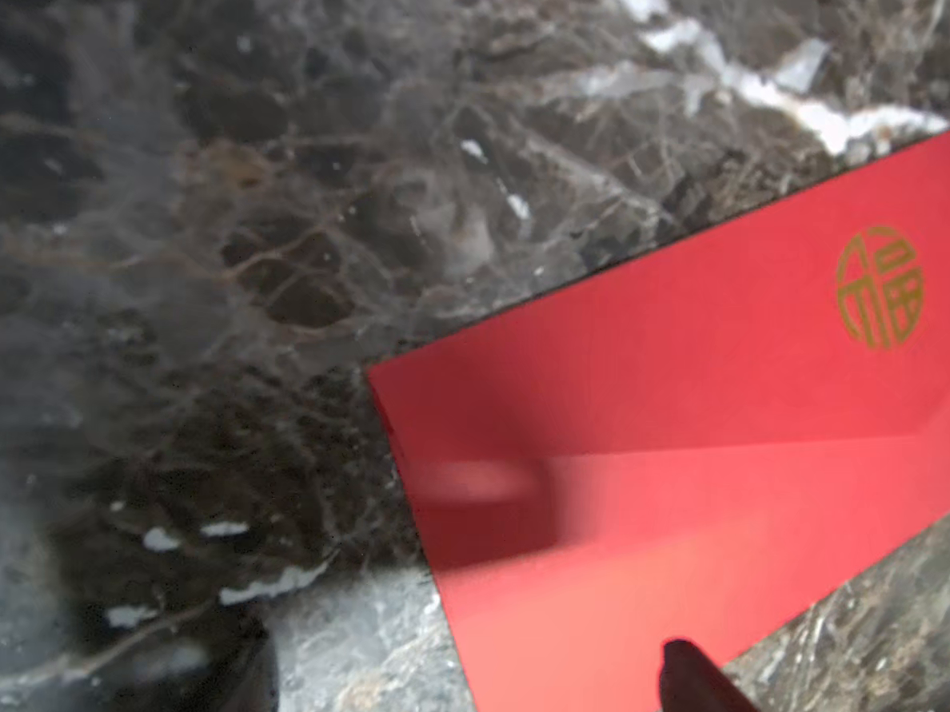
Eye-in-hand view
To line up with the red envelope at pixel (688,439), the gripper must shift right.
In end-effector coordinates, the vertical delta from the gripper's pointing axis to the red envelope at pixel (688,439) is 0.8 inches up.
Depth-wise, along the approach, the red envelope at pixel (688,439) lies in front of the fingers by 1.5 inches.
